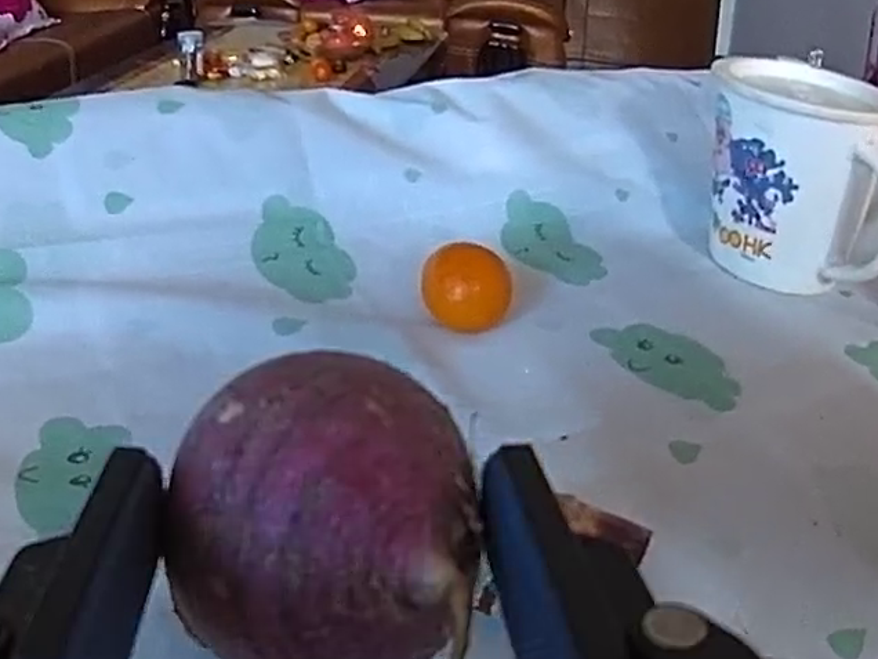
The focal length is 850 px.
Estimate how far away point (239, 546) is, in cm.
10.2
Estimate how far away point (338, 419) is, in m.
0.11
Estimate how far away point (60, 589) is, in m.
0.09
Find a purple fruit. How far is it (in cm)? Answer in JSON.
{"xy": [322, 539], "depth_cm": 10.0}
